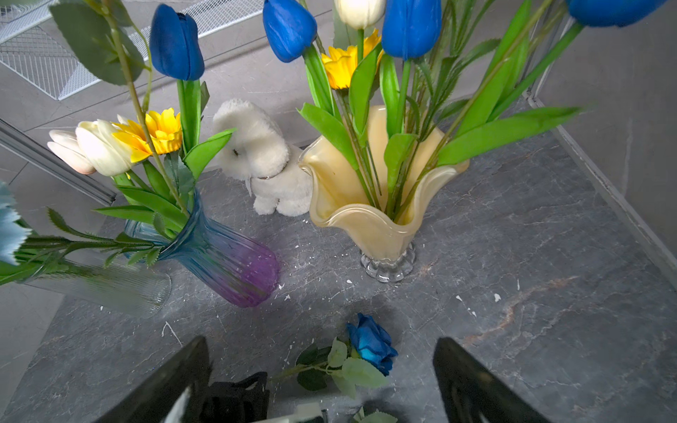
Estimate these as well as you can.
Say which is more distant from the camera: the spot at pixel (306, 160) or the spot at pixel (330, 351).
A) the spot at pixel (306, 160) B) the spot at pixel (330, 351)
B) the spot at pixel (330, 351)

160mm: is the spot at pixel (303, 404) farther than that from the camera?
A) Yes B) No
A) Yes

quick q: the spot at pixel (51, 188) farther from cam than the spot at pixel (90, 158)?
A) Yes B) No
A) Yes

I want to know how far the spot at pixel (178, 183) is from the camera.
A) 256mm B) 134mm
A) 256mm

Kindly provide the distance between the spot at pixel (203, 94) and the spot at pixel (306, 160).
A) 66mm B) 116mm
B) 116mm

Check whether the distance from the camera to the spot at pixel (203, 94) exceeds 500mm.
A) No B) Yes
A) No

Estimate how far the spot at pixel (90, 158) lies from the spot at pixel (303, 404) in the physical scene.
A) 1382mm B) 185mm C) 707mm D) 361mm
D) 361mm

